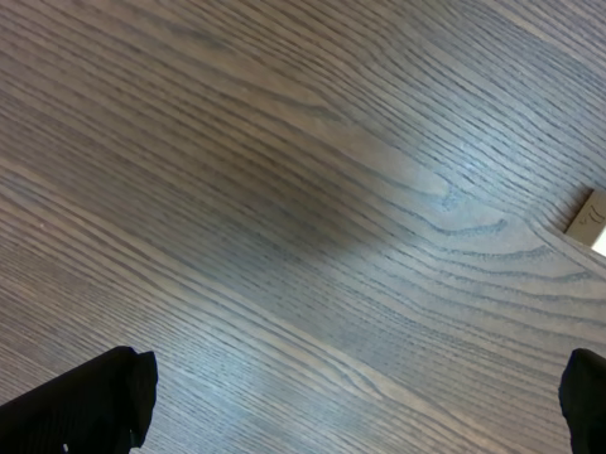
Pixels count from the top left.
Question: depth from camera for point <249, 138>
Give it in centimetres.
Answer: 23.1 cm

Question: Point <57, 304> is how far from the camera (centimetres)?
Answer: 26.9 cm

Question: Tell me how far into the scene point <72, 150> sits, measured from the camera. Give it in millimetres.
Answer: 244 mm

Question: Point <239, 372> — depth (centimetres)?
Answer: 26.7 cm

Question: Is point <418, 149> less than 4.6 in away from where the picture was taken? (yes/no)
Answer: No

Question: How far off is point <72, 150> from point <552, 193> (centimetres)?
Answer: 27.3 cm

